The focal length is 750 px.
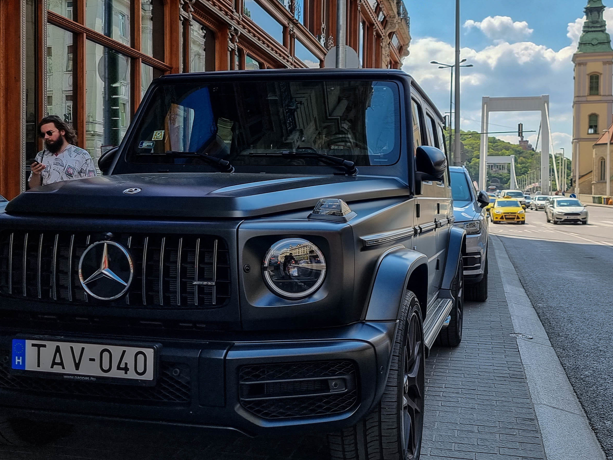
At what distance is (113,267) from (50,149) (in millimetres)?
3644

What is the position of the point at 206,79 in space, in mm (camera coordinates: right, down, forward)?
(-567, -863, 4304)

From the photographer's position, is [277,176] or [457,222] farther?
[457,222]

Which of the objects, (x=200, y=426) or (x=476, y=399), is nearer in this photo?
(x=200, y=426)

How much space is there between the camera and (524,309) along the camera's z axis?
8606mm

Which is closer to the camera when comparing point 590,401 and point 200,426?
point 200,426

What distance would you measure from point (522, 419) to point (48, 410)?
8.52ft

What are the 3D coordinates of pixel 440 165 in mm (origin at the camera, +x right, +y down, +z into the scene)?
(718, -347, 3969)

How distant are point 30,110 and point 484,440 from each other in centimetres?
611

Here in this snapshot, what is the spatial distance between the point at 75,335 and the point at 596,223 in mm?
38408

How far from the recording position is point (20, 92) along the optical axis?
7.75 m

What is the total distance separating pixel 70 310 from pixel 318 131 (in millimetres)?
1642

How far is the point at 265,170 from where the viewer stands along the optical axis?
3789 mm

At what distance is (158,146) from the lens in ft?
13.7

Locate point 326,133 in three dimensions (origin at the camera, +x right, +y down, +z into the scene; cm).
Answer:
(11, -51, 396)

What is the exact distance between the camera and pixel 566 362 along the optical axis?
238 inches

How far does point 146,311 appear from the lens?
2.83 meters

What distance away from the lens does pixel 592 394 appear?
5.03 meters

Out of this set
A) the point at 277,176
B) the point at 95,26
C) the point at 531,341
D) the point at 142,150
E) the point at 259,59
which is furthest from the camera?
the point at 259,59

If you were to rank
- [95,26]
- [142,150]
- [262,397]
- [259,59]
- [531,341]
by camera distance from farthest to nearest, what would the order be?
[259,59] → [95,26] → [531,341] → [142,150] → [262,397]

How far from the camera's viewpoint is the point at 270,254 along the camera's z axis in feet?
9.09

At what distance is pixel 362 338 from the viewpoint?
2.75m

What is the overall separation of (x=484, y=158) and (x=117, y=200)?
78.0 meters
